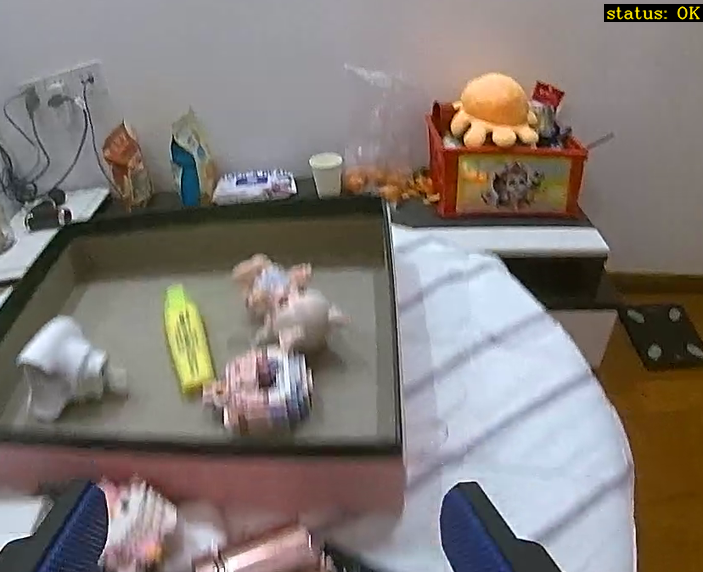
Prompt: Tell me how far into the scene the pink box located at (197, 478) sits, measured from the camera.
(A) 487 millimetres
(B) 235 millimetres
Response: (B)

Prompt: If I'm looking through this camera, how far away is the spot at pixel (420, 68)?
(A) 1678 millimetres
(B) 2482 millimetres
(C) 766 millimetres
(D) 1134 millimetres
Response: (D)

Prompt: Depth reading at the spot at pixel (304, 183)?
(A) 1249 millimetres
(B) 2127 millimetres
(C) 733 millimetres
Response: (A)

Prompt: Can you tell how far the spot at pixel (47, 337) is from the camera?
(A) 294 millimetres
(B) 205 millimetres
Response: (A)

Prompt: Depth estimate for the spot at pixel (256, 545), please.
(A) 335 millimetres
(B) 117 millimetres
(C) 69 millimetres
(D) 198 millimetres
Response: (D)

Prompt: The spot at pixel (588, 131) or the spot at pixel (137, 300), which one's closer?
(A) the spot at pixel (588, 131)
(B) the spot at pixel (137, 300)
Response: (B)

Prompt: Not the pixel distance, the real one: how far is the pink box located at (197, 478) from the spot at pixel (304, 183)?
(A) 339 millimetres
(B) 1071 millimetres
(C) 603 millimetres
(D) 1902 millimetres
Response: (B)

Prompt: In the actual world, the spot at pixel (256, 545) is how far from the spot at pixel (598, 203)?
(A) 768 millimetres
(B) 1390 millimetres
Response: (B)

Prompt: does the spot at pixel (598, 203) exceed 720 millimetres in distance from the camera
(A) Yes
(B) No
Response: (A)

